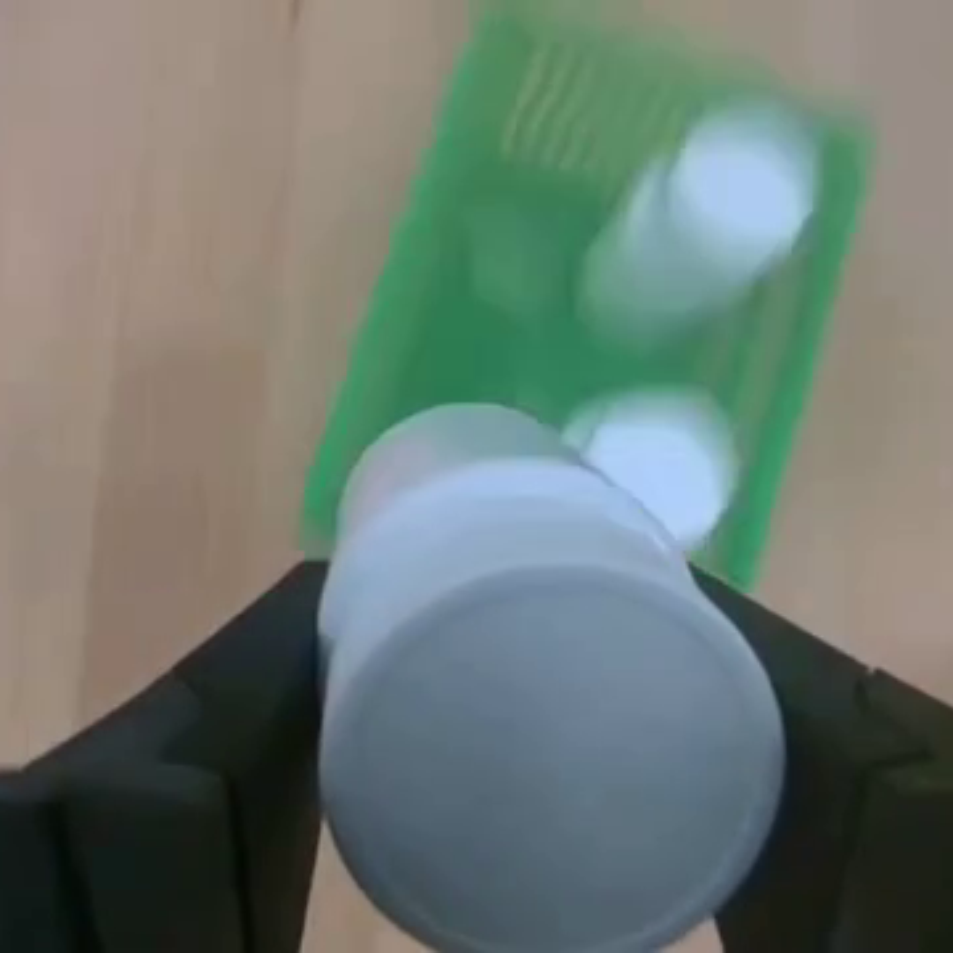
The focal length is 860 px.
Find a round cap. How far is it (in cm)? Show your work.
Location: (551, 753)
Edge pixels: (321, 759), (782, 759)
Apparent size = 782 - 321 = 461 px
True size ≈ 3.8 cm
Distance from the camera = focal length × true size / apparent size = 860 × 3.8 / 461 = 7.1 cm
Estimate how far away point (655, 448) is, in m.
0.205
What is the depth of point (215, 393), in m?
0.269
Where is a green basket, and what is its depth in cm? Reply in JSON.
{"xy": [575, 93], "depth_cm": 27.5}
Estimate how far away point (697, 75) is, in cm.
29.0
